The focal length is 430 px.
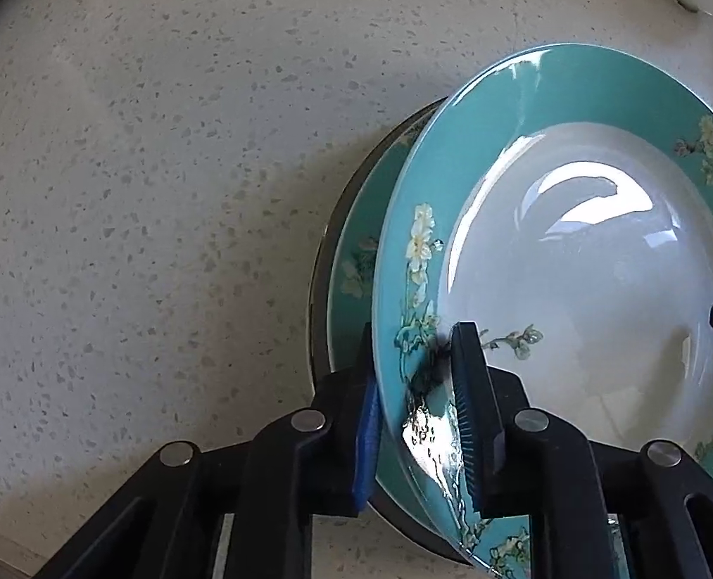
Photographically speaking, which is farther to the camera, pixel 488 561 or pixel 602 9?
pixel 602 9

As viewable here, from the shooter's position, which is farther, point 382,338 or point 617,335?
point 617,335

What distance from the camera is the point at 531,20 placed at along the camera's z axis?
0.691 feet

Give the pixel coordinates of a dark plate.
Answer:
(322, 283)

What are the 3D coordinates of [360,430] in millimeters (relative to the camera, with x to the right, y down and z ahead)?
(0, 28, 82)

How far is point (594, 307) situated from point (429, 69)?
14.6 cm

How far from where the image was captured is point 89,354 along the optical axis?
0.166m

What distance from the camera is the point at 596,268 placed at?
174mm

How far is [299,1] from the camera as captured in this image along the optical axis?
0.629 ft

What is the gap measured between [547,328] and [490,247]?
46mm

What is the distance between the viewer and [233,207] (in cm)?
18.0

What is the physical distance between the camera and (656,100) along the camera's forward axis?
0.151 metres

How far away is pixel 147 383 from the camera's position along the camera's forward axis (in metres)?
0.169

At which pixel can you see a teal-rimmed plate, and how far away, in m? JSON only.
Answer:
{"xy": [583, 283], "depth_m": 0.173}

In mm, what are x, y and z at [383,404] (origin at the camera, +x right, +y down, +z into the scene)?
(6, 29, 103)

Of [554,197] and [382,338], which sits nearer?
[382,338]

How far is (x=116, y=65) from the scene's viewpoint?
0.579ft

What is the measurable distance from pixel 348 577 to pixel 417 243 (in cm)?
16.0

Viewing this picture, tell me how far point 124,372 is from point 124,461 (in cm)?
4.1
